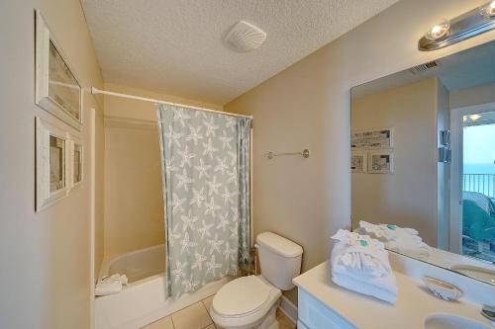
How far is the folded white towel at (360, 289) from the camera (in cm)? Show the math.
Endpoints: (331, 280), (396, 289)
True size ≈ 28.8 cm
Size in the image = √((396 − 331)² + (289 − 280)²) = 66 px
Focal length ≈ 180 px
Distance from the camera = focal length × true size ÷ size in the image = 180 × 28.8 ÷ 66 = 78.5 cm
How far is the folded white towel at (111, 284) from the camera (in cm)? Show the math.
Endpoints: (94, 288), (128, 280)
True size ≈ 26.8 cm
Size in the image = √((128 − 94)² + (288 − 280)²) = 35 px
Distance from the camera = focal length × true size ÷ size in the image = 180 × 26.8 ÷ 35 = 137.8 cm
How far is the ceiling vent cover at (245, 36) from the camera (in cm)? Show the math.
Endpoints: (229, 27), (260, 46)
True size ≈ 23.9 cm
Size in the image = √((260 − 229)² + (46 − 27)²) = 36 px
Distance from the camera = focal length × true size ÷ size in the image = 180 × 23.9 ÷ 36 = 119.5 cm
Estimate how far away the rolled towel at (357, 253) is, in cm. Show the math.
Endpoints: (331, 253), (390, 266)
True size ≈ 29.7 cm
Size in the image = √((390 − 331)² + (266 − 253)²) = 60 px
Distance from the camera = focal length × true size ÷ size in the image = 180 × 29.7 ÷ 60 = 89.1 cm
